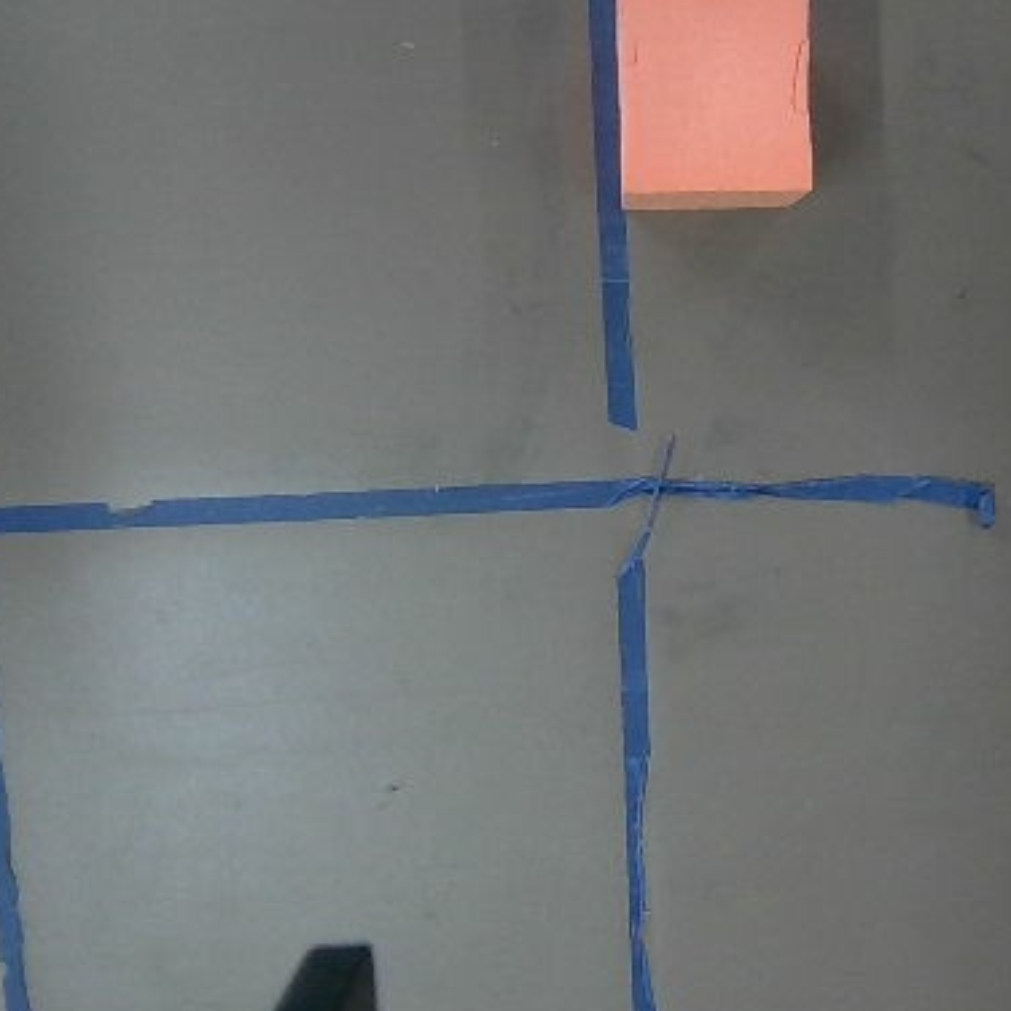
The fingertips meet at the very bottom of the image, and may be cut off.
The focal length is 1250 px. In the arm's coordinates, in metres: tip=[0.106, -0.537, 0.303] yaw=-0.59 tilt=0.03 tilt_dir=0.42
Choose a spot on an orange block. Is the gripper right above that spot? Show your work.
Orange block: at (713, 55)
Spot straight below the gripper: (682, 607)
Offset right in the picture ≈ 0.012 m
Offset up in the picture ≈ 0.184 m
Picture right, in the arm's axes = (cos(yaw), sin(yaw)) = (cos(-0.59), sin(-0.59)) = (0.831, -0.556)
Picture up, in the arm's axes = (-sin(yaw), cos(yaw)) = (0.556, 0.831)
Move = offset right × picture right + offset up × picture up = 0.012 × (0.831, -0.556) + 0.184 × (0.556, 0.831) = (0.112, 0.146) m
New position = tip + move = (0.106, -0.537) + (0.112, 0.146) = (0.218, -0.391) m
Distance to move = √(0.112² + 0.146²) = 0.184 m
Lined up (within 0.02 m)? 0.184 ≥ 0.02, so no
